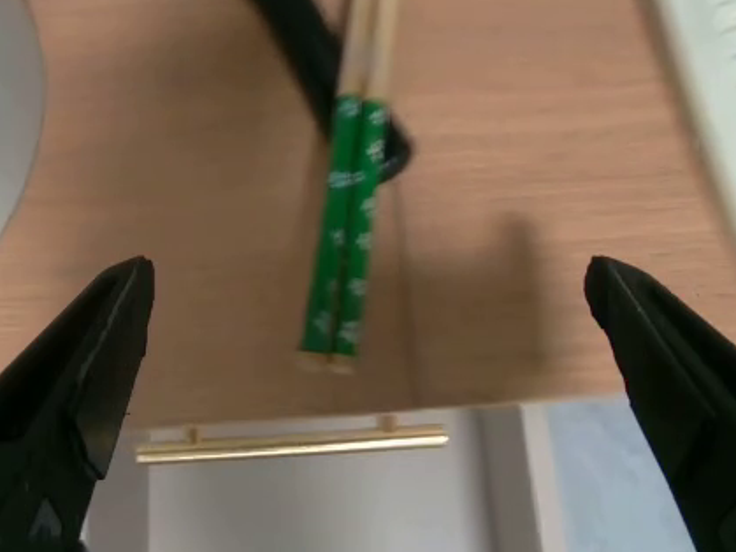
Depth estimate for the black-handled utensil at pixel column 297, row 41, please. In centimeters, please. Format: JSON
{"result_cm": 17.5}
Estimate the distance that separates the spot at pixel column 552, row 359 and the spot at pixel column 492, row 111. In centimeters, please. Format: JSON
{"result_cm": 7.3}
I want the one farther from the camera, the spot at pixel column 86, row 410 or the spot at pixel column 195, row 7. Format: JSON
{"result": "spot at pixel column 195, row 7"}
What's the depth of the spot at pixel column 331, row 171 in this frame in centimeters? Format: JSON
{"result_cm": 16.3}
